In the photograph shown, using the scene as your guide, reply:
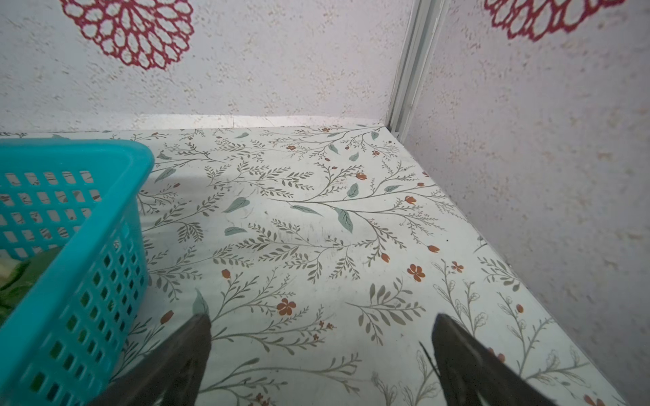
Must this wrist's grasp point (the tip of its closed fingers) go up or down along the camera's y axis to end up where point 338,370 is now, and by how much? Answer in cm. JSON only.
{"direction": "down", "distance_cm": 6.5}

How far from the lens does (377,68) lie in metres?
0.449

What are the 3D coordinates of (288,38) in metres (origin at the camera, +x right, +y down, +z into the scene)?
(-0.058, -0.256, 0.390)

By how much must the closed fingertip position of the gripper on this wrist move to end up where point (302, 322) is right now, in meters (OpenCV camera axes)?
(-0.016, 0.044, 0.088)

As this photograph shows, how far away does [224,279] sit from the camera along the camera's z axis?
0.204 metres

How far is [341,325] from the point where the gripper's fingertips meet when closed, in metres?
0.101

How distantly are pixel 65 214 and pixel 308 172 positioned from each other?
0.787 ft

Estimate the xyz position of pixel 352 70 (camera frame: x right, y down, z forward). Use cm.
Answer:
(5.7, -23.0, 44.2)

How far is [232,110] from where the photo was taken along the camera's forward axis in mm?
442

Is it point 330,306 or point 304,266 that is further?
point 304,266

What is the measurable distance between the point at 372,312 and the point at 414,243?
0.093 meters

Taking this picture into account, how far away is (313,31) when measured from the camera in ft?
1.285

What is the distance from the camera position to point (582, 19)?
21.5 cm

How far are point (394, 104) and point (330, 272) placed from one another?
15.22 inches

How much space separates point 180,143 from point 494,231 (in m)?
0.485

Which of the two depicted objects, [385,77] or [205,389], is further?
[385,77]

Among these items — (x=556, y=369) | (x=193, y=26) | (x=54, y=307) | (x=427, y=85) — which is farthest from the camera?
(x=427, y=85)

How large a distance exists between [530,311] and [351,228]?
174mm

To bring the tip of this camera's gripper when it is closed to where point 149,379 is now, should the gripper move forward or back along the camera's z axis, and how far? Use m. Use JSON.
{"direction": "back", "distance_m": 0.032}

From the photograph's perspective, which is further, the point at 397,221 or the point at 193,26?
the point at 193,26

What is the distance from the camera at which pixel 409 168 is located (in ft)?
1.172

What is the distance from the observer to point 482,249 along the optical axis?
9.85 inches

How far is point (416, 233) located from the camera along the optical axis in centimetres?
26.1

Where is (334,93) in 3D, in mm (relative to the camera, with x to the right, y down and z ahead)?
(23, -198, 461)

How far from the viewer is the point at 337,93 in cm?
46.2

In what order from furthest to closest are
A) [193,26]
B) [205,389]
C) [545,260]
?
[193,26] → [545,260] → [205,389]

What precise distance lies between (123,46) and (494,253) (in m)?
0.579
